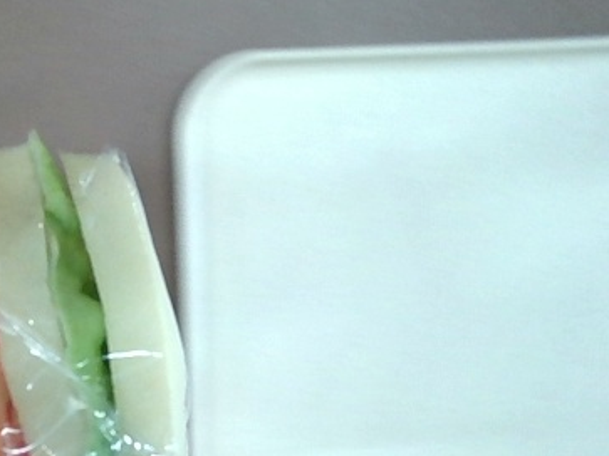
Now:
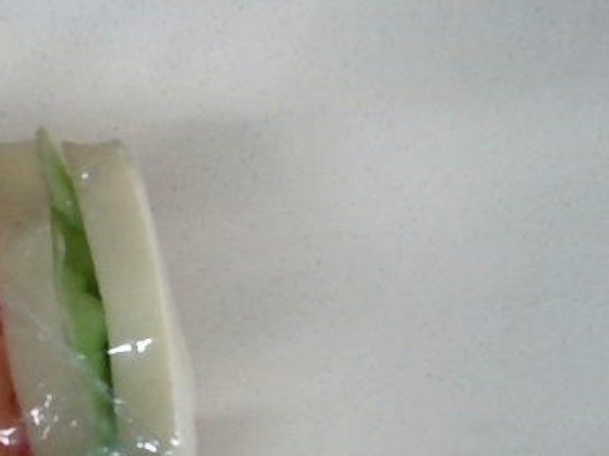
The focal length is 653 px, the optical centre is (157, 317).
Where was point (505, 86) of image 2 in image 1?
[577, 175]
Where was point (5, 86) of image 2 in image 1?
[285, 149]
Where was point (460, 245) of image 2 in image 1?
[540, 269]
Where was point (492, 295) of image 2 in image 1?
[557, 304]
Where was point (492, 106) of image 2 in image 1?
[567, 186]
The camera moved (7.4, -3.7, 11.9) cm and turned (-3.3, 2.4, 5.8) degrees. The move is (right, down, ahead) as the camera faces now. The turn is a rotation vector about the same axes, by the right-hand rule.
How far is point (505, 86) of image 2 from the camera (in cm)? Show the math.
Match in image 1: (577, 175)
Lens distortion: small
Without the rotation = (577, 175) rotated by (3.3, -2.4, -5.8) degrees = (528, 99)
Disparity in x = 528 - 505 = 23 px
Pixels from centre = 528 - 157 = 371 px
Depth = (focal length × move right - pixels from centre × move ahead) / disparity = (653 × 7.4 - 371 × 11.9) / 23 = (4832.2 - 4414.9) / 23 = 417.3 / 23 = 18.1 cm
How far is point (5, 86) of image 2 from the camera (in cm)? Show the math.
Match in image 1: (285, 149)
Lens distortion: small
Without the rotation = (285, 149) rotated by (3.3, -2.4, -5.8) degrees = (239, 99)
Disparity in x = 239 - 5 = 234 px
Pixels from centre = 239 - 157 = 82 px
Depth = (focal length × move right - pixels from centre × move ahead) / disparity = (653 × 7.4 - 82 × 11.9) / 234 = (4832.2 - 975.8) / 234 = 3856.4 / 234 = 16.5 cm
